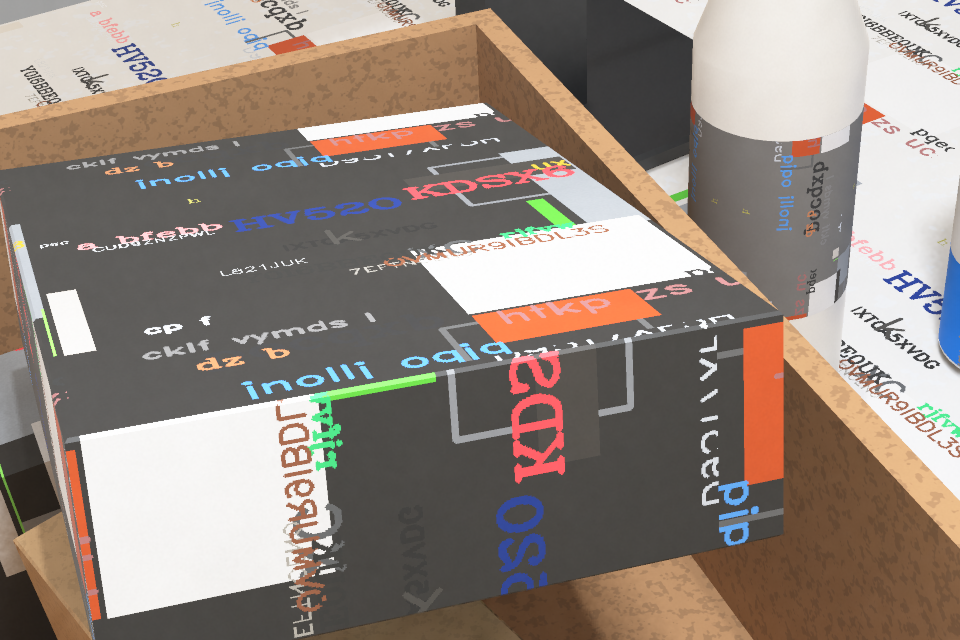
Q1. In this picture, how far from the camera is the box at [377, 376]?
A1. roughly 38.4 centimeters

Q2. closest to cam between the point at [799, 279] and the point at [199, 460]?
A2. the point at [199, 460]

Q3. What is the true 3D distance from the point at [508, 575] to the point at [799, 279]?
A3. roughly 27.1 centimeters

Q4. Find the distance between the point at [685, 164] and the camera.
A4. roughly 82.6 centimeters

